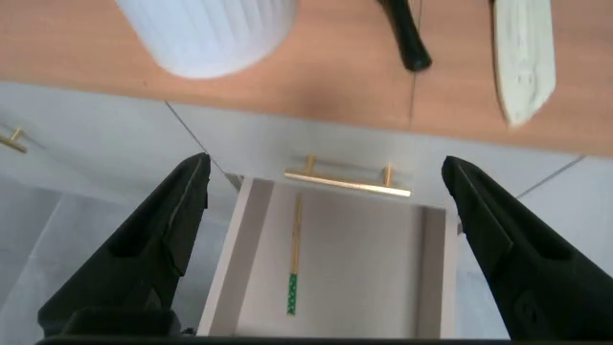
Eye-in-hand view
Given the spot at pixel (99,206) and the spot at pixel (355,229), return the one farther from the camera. the spot at pixel (99,206)
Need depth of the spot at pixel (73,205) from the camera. ~107.6 cm
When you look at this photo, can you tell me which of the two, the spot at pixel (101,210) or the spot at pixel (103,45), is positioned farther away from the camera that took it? the spot at pixel (101,210)
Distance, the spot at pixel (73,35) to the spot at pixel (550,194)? ~56.5 cm
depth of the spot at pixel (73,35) ~33.1 cm
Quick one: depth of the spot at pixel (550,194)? ~36.5 cm
